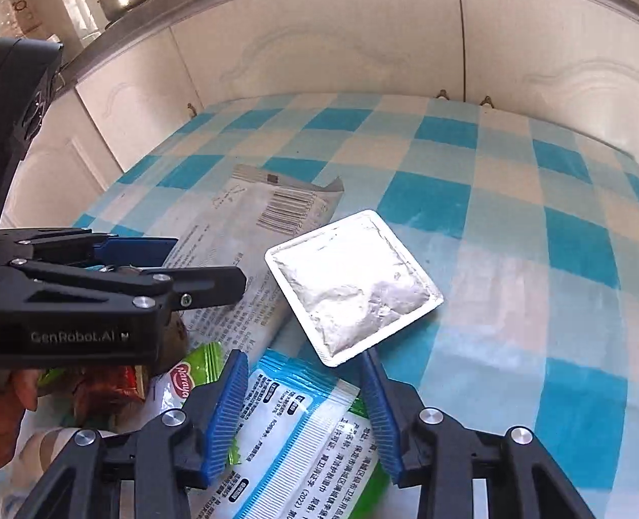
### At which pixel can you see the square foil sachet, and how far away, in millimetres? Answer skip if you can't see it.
column 356, row 284, 139 mm

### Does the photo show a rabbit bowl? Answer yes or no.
No.

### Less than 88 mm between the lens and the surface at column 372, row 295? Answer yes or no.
No.

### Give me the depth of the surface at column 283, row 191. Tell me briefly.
Estimated at 183 mm.

